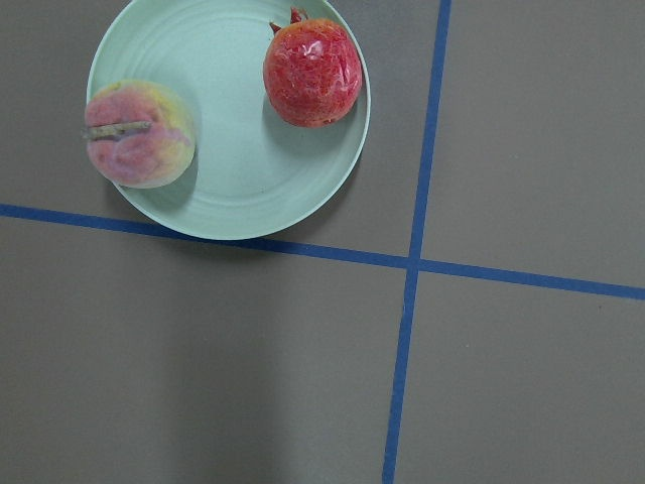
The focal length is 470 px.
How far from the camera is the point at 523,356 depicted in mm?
399

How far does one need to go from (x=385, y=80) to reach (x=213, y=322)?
0.844ft

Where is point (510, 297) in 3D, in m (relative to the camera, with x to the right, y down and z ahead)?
(0.162, 0.050, 0.401)

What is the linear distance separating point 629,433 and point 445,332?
181mm

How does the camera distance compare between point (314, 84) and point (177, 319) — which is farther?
point (177, 319)

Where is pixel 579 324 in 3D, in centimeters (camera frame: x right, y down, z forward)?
(22.3, 7.3, 40.2)

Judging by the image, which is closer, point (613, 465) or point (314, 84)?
point (314, 84)

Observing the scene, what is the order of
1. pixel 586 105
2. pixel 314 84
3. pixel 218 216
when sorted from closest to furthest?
pixel 314 84, pixel 218 216, pixel 586 105

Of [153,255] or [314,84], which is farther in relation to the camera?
[153,255]

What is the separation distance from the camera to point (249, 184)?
0.394m

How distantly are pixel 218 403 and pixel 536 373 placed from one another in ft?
0.895

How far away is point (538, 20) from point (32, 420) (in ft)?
1.831

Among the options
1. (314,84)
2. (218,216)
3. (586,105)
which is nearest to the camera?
(314,84)

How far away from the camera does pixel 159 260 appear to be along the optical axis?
0.397m

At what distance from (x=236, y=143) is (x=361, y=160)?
0.355ft

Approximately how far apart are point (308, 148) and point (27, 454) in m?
0.348

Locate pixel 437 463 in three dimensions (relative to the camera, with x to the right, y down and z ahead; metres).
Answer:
(0.098, 0.189, 0.393)

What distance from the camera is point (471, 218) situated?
1.325ft

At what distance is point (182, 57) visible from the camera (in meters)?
0.398

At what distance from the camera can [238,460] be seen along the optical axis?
0.390 m

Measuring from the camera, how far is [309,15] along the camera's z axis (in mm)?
394

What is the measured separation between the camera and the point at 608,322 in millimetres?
402

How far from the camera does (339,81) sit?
1.116ft
